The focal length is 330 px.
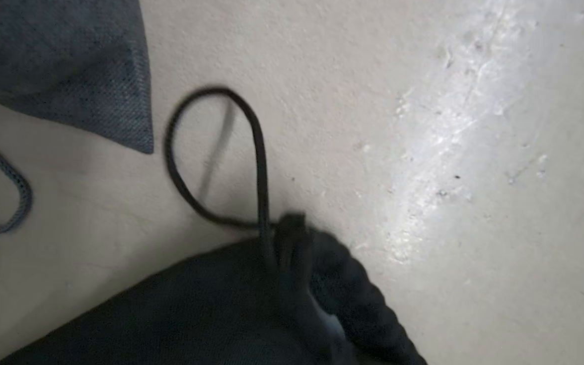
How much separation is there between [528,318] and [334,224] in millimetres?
100

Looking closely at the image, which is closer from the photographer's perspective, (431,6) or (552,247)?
(431,6)

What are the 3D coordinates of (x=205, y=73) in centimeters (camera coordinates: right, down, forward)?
(-3.2, -3.7, 12.2)

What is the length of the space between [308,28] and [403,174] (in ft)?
0.205

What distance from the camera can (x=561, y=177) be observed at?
13.6cm

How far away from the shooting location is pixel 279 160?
0.430 ft

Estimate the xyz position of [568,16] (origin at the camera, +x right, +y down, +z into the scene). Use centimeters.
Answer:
(9.4, -5.3, 12.0)

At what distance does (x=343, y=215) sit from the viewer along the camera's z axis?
13.8 centimetres

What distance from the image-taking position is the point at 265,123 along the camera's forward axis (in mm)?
127

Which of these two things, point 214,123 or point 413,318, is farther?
point 413,318

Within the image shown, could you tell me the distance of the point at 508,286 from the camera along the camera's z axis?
0.487 feet

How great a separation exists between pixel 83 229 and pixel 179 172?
1.95 inches

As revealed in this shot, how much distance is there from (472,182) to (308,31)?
3.30 inches

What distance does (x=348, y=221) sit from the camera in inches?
5.45

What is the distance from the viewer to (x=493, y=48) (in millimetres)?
122

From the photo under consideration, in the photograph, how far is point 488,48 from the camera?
0.122 meters

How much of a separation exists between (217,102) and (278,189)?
0.039 metres

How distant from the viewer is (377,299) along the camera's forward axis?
0.141m

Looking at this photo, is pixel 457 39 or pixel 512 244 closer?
pixel 457 39

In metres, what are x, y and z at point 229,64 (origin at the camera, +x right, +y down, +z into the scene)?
(-0.023, -0.040, 0.121)
